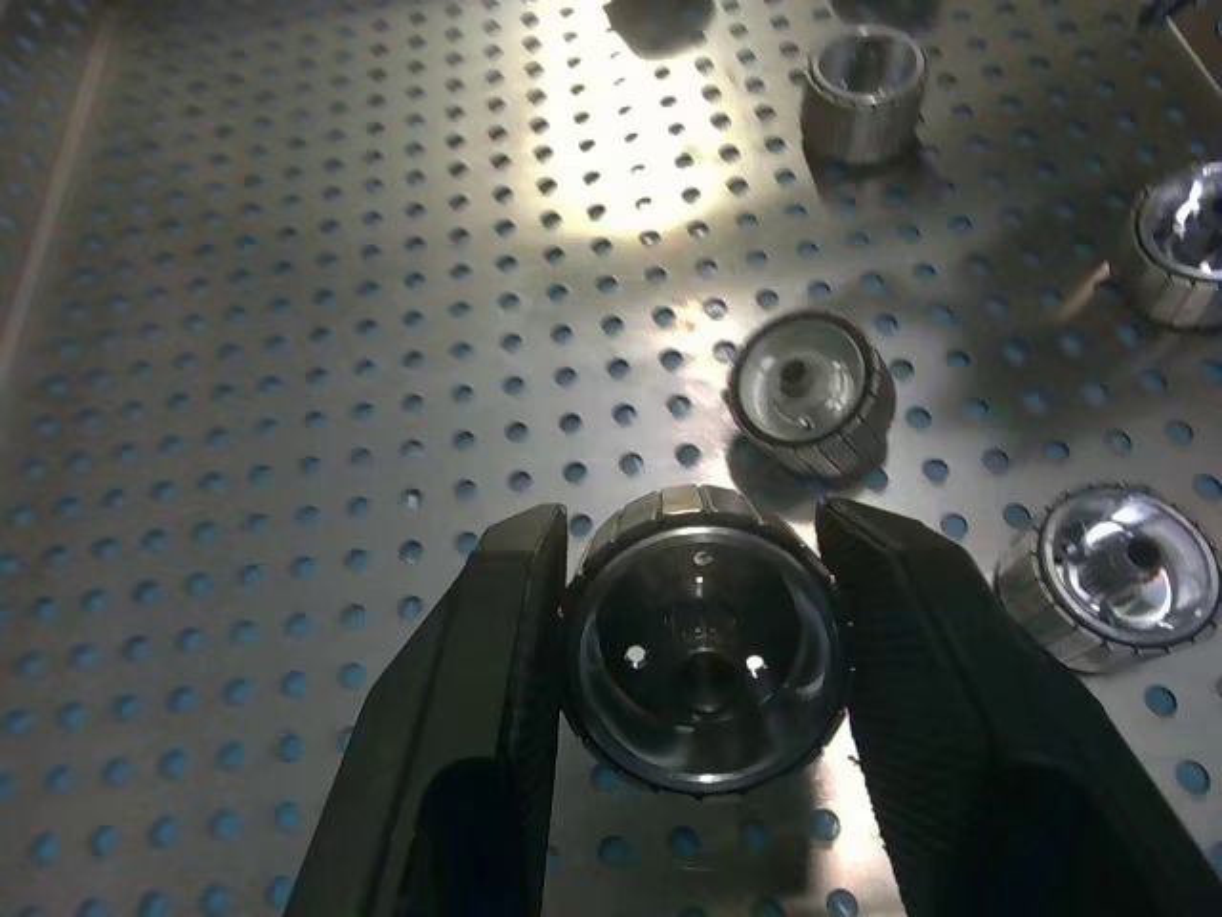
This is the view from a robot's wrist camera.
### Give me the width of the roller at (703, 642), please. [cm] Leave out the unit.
3.3

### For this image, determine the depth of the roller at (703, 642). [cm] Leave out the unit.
9.1

